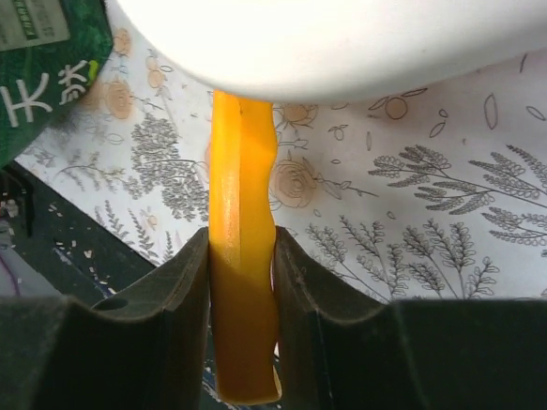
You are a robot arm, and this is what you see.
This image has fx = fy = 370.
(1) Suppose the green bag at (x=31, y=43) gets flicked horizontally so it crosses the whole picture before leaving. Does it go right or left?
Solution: Right.
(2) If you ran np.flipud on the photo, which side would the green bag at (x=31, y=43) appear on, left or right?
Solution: Left.
